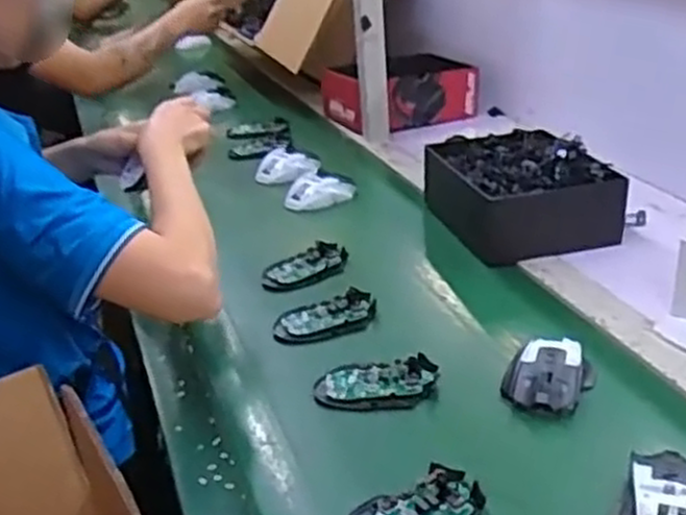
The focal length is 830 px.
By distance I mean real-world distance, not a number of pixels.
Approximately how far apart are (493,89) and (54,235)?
104.7cm

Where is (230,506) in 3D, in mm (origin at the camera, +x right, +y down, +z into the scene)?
(-90, 200, 653)

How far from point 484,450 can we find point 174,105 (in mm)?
521

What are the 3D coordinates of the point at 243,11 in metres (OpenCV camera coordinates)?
(-0.251, -0.616, 2.140)

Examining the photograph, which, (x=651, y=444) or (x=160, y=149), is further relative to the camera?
(x=160, y=149)

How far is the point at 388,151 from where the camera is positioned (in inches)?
57.31

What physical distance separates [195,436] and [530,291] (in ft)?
1.390

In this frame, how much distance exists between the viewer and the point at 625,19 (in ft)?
4.881

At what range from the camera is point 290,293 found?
3.280 ft

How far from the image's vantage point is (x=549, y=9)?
1508mm

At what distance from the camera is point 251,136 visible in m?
1.524

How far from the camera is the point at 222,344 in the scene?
2.923 feet

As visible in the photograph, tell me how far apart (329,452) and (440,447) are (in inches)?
3.78

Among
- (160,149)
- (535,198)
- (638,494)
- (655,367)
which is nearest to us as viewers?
(638,494)

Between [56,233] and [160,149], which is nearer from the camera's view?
[56,233]

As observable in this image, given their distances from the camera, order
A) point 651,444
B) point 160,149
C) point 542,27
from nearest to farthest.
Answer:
point 651,444
point 160,149
point 542,27

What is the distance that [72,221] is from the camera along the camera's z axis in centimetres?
70.5

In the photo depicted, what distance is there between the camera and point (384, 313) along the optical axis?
910mm

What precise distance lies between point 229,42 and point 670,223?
4.401ft

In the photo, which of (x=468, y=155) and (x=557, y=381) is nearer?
(x=557, y=381)

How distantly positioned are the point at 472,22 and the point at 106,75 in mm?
721

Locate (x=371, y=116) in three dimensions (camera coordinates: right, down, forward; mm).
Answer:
(49, -241, 1451)

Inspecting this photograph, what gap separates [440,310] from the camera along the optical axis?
90.5cm
